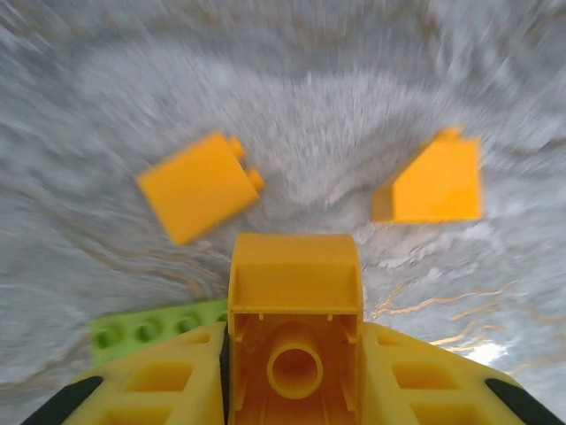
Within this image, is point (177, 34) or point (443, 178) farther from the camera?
point (177, 34)

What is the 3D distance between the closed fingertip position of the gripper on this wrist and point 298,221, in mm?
67

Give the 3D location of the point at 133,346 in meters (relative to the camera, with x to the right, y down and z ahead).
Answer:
(-0.061, 0.053, 0.136)

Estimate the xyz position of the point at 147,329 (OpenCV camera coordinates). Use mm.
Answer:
(-56, 46, 137)

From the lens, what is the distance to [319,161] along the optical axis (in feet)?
0.505

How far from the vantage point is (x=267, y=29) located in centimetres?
15.8

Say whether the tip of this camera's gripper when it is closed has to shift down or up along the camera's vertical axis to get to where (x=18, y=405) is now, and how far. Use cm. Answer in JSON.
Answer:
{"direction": "down", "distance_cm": 4.6}

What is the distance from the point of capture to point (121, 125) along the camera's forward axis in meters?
0.154

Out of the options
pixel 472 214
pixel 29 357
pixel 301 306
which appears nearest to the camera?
pixel 301 306

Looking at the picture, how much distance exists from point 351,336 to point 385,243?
3.04 inches

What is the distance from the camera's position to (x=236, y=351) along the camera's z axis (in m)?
0.080

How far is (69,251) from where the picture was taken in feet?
0.492

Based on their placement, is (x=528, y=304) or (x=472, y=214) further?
(x=528, y=304)

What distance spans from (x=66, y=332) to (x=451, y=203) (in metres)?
0.164

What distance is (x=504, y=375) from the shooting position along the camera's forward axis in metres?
0.063

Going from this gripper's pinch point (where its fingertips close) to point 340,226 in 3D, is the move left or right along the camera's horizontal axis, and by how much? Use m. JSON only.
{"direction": "right", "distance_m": 0.022}

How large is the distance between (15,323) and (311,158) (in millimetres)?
146

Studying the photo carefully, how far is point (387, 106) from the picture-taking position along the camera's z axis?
15.6cm

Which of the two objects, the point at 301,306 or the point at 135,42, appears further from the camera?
the point at 135,42

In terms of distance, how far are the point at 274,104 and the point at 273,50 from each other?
25mm

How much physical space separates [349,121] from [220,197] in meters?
0.067

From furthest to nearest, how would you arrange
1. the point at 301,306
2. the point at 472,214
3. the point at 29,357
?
the point at 29,357, the point at 472,214, the point at 301,306

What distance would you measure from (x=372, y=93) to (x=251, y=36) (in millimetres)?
61

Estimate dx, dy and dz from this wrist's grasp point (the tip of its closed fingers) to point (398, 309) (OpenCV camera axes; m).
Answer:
(0.047, 0.007, 0.056)

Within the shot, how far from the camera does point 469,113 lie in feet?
0.512

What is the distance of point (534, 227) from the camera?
0.152 m

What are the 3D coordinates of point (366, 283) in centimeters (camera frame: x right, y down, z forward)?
(3.4, 3.1, 15.0)
